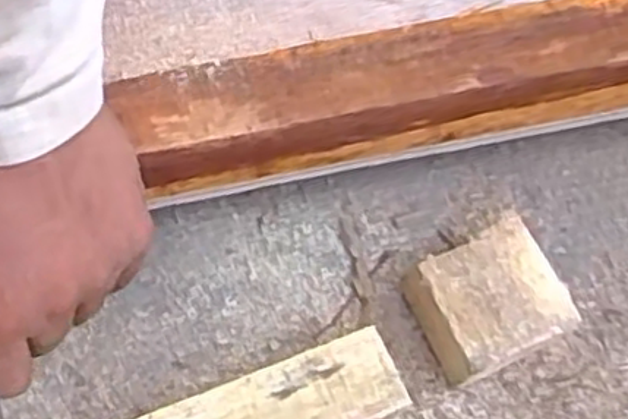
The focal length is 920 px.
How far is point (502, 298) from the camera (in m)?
0.42
